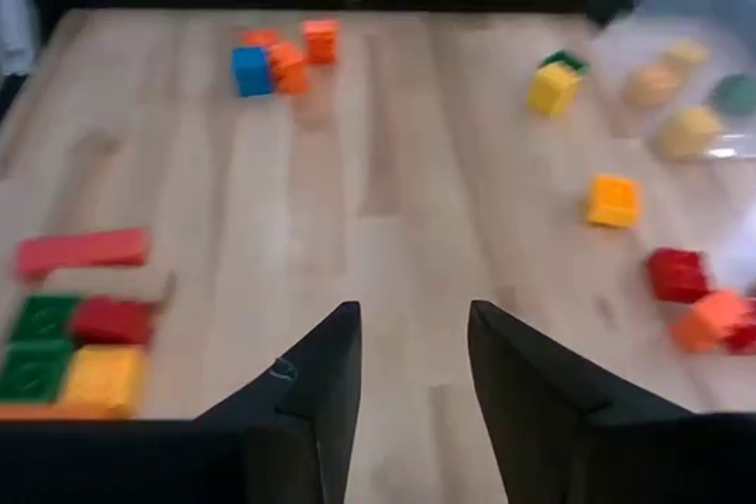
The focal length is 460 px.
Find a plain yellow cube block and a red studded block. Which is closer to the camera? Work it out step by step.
Plain yellow cube block: pixel (555, 85), depth ≈ 39.6 cm
Red studded block: pixel (676, 273), depth ≈ 30.4 cm
Compare the depths: 30.4 < 39.6
Closer: red studded block
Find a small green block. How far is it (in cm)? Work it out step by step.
Location: (34, 364)
Opposite edges: (29, 342), (29, 401)
Apparent size = 401 - 342 = 59 px
Real size ≈ 3.2 cm
Distance = focal length * real size / apparent size = 460 * 3.2 / 59 = 24.9 cm
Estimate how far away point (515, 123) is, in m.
0.410
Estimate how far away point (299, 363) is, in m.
0.073
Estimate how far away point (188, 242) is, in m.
0.319
